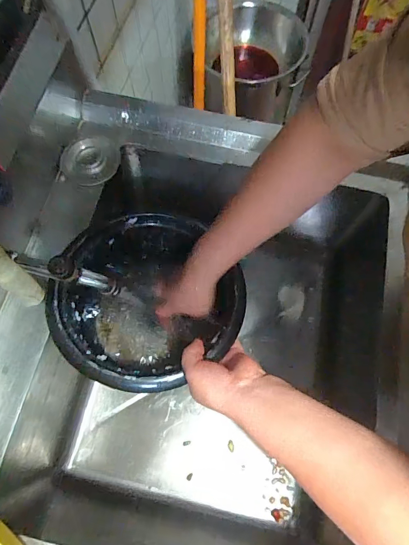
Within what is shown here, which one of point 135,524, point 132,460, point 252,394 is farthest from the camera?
point 132,460

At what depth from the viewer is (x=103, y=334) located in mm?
521

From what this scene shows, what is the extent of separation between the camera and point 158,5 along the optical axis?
85.4cm

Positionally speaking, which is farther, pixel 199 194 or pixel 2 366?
pixel 199 194

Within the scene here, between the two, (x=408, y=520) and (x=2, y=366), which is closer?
(x=408, y=520)

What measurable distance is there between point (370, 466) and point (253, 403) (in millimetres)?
108

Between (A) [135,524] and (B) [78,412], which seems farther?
(B) [78,412]

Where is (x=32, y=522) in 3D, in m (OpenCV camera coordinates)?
(-0.199, 0.288, 0.415)

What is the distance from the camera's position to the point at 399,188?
0.515 m

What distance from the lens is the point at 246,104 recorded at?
116.7cm

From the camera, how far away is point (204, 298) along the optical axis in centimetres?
44.7

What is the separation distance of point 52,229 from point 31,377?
195 millimetres

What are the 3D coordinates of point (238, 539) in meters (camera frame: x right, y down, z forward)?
(0.048, 0.379, 0.510)

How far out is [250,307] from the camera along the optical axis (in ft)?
2.302

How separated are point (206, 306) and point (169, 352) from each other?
10.5 centimetres

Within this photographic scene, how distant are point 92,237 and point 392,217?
0.431 meters

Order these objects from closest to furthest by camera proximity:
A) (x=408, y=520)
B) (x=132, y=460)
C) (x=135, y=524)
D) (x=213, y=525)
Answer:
(x=408, y=520) < (x=135, y=524) < (x=213, y=525) < (x=132, y=460)

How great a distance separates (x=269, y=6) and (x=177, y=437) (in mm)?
1293

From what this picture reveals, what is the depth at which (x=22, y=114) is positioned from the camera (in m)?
0.500

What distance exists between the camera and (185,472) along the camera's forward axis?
0.593 metres

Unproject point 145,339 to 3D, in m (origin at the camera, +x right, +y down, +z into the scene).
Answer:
(-0.085, 0.095, 0.516)

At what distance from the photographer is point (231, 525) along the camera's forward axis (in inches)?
21.48

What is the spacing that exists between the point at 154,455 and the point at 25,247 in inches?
15.52
